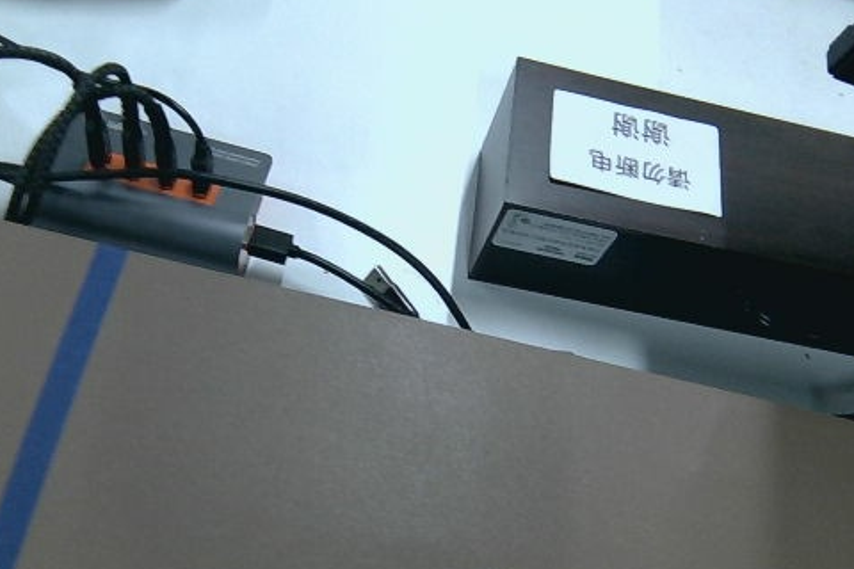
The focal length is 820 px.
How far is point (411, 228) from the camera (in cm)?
41.5
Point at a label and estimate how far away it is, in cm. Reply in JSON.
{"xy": [618, 150], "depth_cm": 37.2}
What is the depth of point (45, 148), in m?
0.30
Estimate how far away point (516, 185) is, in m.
0.35
